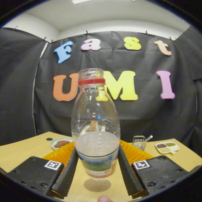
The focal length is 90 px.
depth of pixel x=139, y=87 (metres) = 0.710
range to pixel x=154, y=93 (metres) = 0.671
est. distance pixel x=129, y=77 to pixel x=106, y=99 (metres) = 0.722
